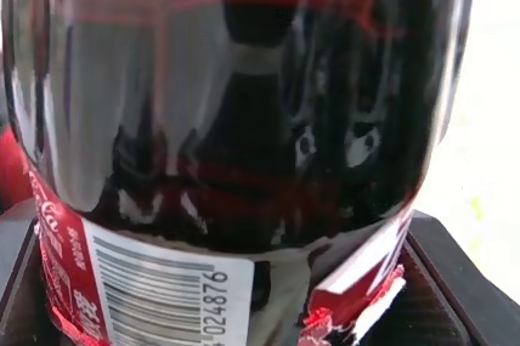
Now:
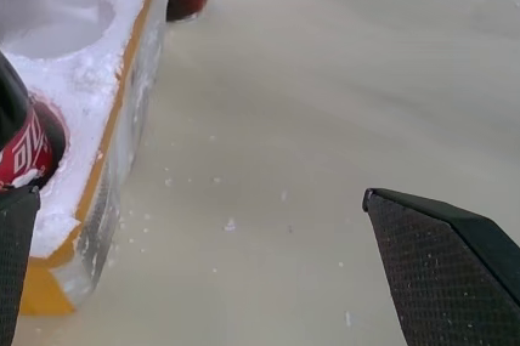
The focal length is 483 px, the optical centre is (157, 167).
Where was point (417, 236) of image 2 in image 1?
on the gripper
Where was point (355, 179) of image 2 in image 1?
out of view
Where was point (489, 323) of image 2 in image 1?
on the gripper
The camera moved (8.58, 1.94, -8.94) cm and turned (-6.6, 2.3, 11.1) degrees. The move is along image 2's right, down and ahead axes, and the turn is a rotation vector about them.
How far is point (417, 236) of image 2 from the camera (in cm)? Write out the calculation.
Same point in image 1: it moves with the camera, so can't triangulate
Estimated depth ~ 8.3 cm
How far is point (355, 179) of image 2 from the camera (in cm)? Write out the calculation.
Same point in image 1: out of view, so can't triangulate
Estimated depth ~ 29.1 cm
